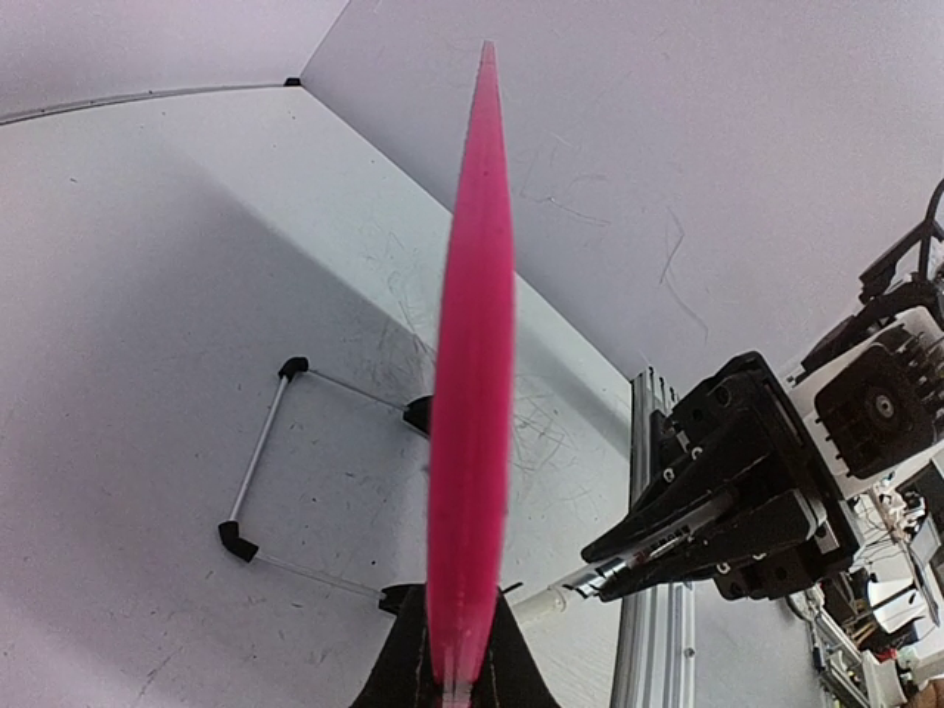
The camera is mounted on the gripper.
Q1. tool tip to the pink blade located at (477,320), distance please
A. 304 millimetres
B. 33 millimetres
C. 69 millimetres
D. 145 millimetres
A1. C

